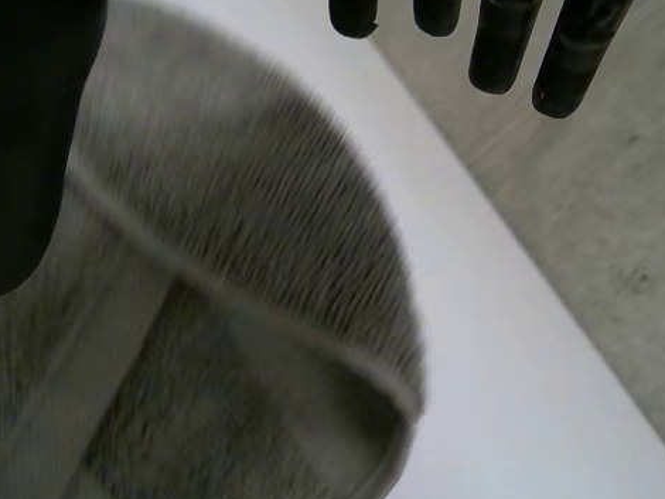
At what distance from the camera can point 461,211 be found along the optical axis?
562 mm

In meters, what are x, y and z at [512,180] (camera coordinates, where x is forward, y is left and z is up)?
(0.614, -0.199, 0.077)

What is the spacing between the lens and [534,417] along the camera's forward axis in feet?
1.246

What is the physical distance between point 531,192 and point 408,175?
160mm

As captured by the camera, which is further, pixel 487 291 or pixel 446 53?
pixel 446 53

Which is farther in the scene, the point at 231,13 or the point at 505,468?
the point at 231,13

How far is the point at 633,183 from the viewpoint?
0.538 m

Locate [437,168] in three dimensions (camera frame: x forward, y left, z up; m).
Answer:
(0.594, -0.112, 0.086)

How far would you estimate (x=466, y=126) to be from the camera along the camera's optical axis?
64.8 cm

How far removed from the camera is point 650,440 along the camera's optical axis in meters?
0.502

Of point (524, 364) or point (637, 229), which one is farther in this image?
point (637, 229)

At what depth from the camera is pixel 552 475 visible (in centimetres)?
34.5

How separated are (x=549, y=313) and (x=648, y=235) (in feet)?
0.390

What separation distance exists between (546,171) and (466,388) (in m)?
0.330

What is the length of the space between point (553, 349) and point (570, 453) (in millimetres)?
123

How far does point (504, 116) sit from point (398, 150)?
0.150 m

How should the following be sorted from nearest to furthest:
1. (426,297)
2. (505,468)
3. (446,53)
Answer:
(505,468) < (426,297) < (446,53)

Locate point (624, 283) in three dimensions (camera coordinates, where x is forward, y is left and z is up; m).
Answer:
(0.543, -0.285, -0.033)

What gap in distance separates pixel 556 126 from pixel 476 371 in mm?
332

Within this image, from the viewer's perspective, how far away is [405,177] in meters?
0.524

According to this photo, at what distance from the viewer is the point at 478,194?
621mm

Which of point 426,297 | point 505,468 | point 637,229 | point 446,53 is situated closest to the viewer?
point 505,468

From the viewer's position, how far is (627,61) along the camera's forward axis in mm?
539
